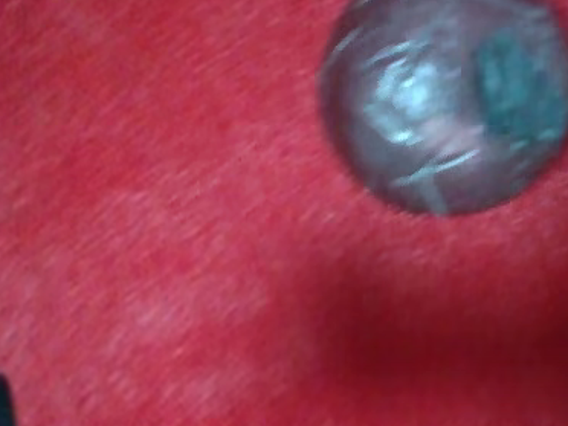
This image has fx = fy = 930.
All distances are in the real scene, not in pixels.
Query: Measure pixel (519, 313) to pixel (106, 356), straight line. Round it.
Result: 11 centimetres
Query: distance pixel (527, 325) and pixel (327, 300)
Round it.
Result: 6 centimetres
Query: Report the point-to-point distance between pixel (122, 61) and pixel (561, 96). Round it.
Result: 11 centimetres
